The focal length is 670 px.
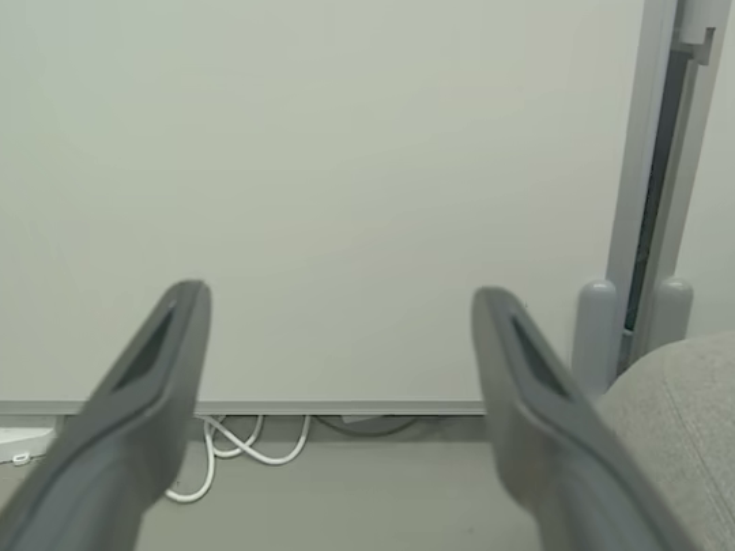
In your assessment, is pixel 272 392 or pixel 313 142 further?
pixel 272 392

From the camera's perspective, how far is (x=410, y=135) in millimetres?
665

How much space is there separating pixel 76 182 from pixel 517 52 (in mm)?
468

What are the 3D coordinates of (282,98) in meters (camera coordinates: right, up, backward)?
(-0.084, 0.174, -0.651)

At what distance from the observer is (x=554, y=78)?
638mm

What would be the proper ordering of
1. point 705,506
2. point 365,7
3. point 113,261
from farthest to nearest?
point 113,261, point 365,7, point 705,506

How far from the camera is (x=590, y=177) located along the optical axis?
0.682 m

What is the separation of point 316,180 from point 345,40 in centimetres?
14.2

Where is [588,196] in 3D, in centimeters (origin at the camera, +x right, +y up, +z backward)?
(22.8, 8.2, -69.2)

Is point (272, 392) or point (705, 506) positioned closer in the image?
point (705, 506)

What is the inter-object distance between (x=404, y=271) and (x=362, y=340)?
0.337 ft

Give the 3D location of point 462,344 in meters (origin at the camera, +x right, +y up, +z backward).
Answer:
(0.109, -0.080, -0.777)

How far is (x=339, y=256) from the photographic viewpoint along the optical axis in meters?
0.728

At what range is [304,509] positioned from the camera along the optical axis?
772 millimetres

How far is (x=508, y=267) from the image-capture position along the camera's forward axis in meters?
0.730

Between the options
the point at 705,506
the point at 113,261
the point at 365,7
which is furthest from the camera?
the point at 113,261

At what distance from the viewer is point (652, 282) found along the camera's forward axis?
739mm

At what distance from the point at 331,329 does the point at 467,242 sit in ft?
0.611

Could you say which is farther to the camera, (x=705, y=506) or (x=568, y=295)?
(x=568, y=295)

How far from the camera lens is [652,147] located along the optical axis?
2.190ft

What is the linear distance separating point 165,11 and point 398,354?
1.451ft

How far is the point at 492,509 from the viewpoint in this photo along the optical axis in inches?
30.03

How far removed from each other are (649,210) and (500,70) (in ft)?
0.743
